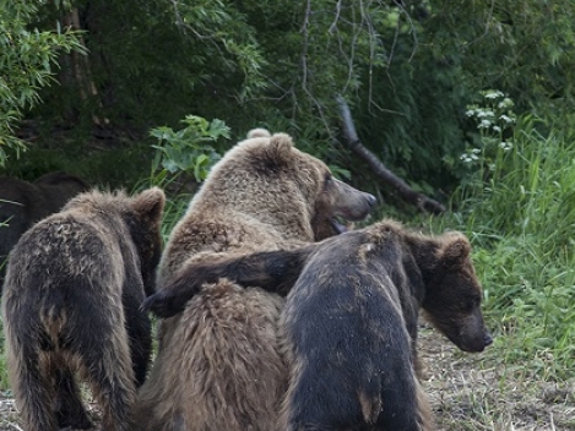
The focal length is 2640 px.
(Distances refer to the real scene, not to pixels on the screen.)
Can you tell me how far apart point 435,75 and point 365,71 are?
155 cm

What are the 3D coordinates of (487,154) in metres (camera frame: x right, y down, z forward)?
(1.67, -0.51, 22.08)

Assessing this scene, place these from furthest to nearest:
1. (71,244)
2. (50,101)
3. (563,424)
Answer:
(50,101) > (563,424) > (71,244)

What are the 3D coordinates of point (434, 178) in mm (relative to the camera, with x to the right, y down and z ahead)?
(1346, -342, 24098)

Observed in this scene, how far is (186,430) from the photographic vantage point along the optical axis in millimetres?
10805

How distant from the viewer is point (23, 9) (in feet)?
50.5

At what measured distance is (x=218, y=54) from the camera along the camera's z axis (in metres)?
19.4

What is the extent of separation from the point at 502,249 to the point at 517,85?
15.3 ft

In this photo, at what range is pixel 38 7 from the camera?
18266 millimetres

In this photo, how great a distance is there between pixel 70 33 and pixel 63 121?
6.82m

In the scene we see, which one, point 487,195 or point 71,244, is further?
point 487,195

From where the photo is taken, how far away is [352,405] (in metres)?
10.2

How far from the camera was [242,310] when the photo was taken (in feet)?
35.7

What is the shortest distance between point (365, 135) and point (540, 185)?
4.36 metres

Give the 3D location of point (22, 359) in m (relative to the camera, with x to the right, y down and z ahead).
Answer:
(-1.07, 0.58, 10.61)

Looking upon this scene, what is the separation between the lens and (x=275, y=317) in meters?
11.0

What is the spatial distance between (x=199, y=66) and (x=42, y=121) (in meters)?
2.57

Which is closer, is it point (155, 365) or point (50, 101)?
point (155, 365)

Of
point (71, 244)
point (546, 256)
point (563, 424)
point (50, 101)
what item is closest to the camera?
point (71, 244)

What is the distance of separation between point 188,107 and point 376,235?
944 centimetres

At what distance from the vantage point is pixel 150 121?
826 inches

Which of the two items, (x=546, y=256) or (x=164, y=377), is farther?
(x=546, y=256)

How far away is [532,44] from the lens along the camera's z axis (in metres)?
20.6
